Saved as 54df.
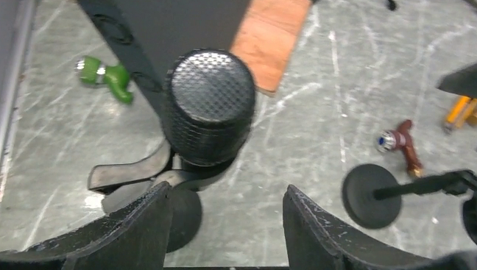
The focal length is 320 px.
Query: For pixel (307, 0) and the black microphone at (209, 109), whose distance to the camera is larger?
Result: pixel (307, 0)
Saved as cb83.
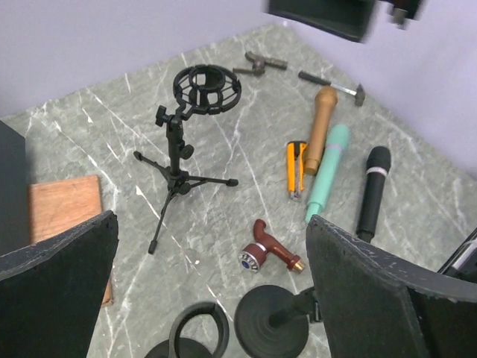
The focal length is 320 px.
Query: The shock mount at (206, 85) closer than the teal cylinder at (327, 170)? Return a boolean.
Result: true
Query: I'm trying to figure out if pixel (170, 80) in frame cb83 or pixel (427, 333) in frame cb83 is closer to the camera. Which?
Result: pixel (427, 333) in frame cb83
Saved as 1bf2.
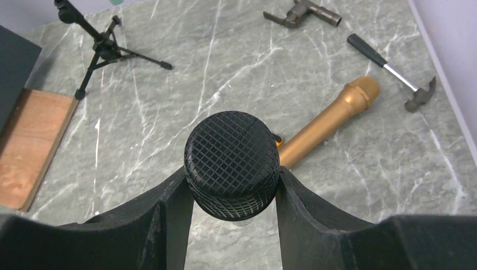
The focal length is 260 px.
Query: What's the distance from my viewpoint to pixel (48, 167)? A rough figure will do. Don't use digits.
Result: forty-nine centimetres
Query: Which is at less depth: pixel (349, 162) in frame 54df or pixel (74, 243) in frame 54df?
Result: pixel (74, 243) in frame 54df
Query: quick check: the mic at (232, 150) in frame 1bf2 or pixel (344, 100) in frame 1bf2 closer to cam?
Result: the mic at (232, 150) in frame 1bf2
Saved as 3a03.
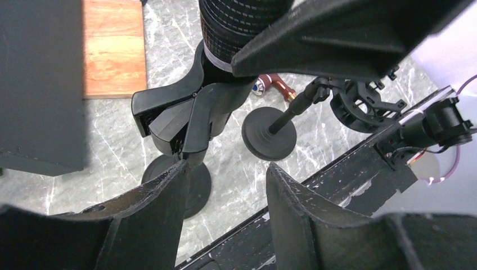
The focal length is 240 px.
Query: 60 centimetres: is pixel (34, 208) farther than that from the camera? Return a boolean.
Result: false
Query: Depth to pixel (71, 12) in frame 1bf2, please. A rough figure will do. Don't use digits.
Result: forty centimetres
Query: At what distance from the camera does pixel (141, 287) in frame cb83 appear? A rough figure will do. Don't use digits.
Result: forty-seven centimetres
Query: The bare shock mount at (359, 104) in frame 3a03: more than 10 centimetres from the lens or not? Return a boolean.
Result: true
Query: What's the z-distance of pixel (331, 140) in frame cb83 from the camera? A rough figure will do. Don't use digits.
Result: sixty-five centimetres
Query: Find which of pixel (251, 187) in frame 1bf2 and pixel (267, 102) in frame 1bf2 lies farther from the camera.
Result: pixel (267, 102) in frame 1bf2
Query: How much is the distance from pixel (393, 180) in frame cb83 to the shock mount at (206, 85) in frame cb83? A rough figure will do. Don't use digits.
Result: forty-four centimetres
